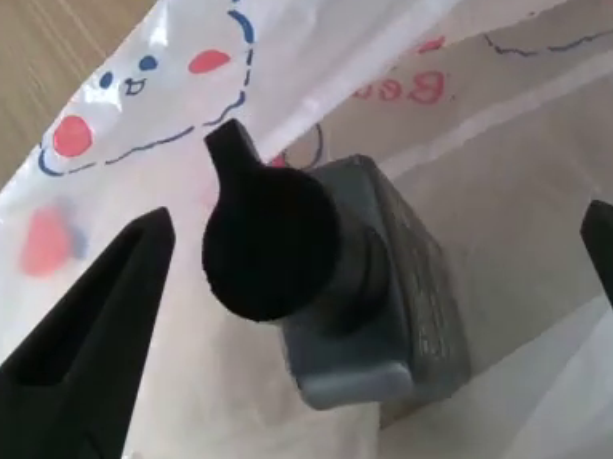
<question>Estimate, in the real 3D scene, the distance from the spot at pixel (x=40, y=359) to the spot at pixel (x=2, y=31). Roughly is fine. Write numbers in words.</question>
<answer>forty centimetres</answer>
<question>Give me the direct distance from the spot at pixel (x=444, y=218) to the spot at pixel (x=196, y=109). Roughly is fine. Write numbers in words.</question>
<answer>twelve centimetres</answer>
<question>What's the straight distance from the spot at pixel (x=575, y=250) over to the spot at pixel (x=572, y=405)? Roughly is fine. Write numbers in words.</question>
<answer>six centimetres</answer>
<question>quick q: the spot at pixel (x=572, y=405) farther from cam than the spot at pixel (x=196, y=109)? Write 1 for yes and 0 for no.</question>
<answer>1</answer>
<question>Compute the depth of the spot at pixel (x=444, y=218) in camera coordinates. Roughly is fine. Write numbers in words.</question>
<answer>twenty-two centimetres</answer>
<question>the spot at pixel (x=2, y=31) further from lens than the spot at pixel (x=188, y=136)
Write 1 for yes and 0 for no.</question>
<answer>1</answer>
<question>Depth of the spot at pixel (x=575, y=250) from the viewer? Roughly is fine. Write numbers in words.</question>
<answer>nineteen centimetres</answer>
